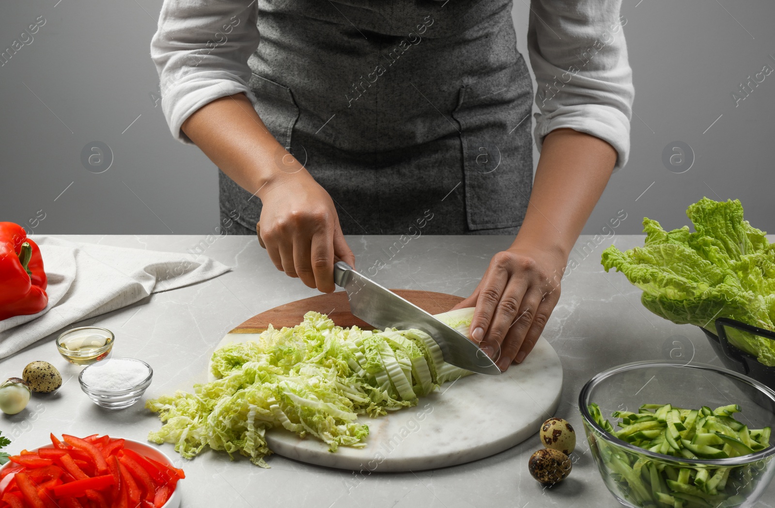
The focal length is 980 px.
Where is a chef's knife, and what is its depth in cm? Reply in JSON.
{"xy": [409, 317], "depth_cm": 97.6}
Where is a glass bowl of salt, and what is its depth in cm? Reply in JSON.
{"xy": [116, 382], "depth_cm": 91.8}
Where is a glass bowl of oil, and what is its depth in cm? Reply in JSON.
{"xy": [85, 344], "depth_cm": 100.3}
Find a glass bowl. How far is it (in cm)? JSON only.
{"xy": [118, 393], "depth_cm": 90.5}
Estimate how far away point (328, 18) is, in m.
1.160
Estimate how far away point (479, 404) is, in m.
0.922
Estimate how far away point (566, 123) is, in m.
1.112
